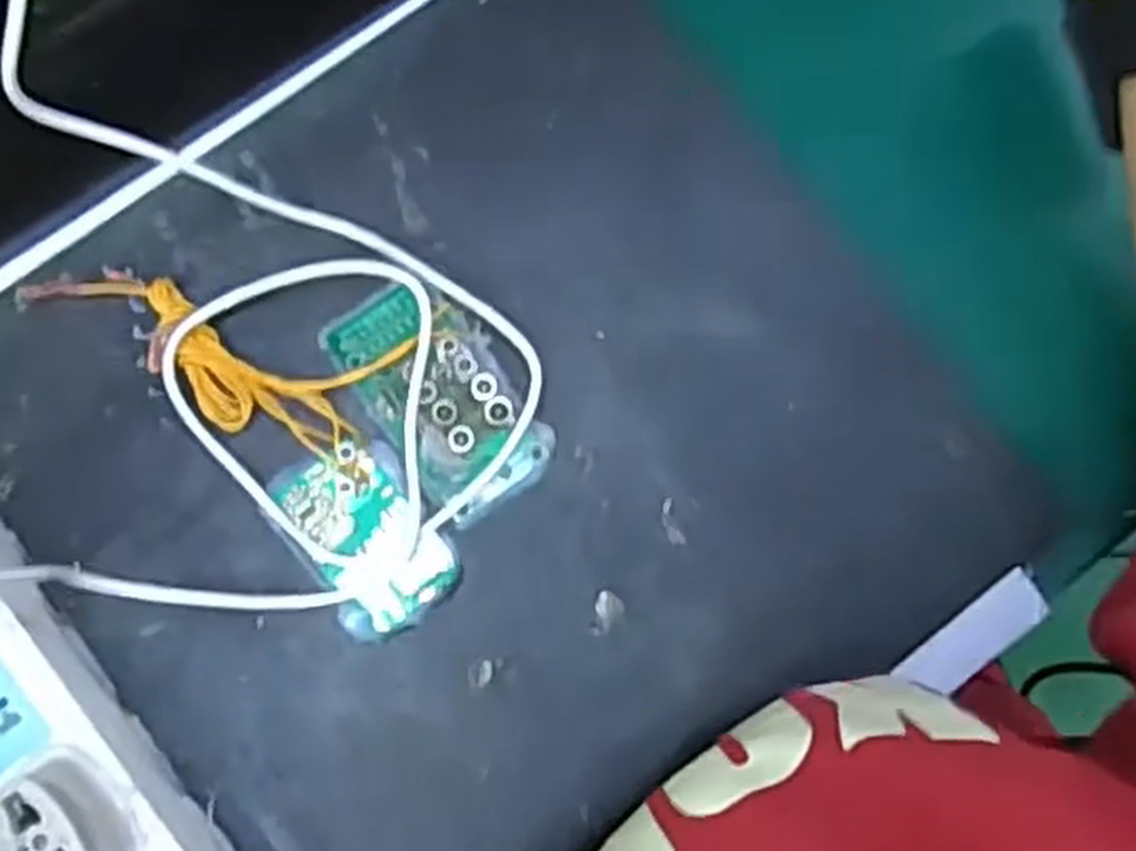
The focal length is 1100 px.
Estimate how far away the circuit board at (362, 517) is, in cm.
37.3
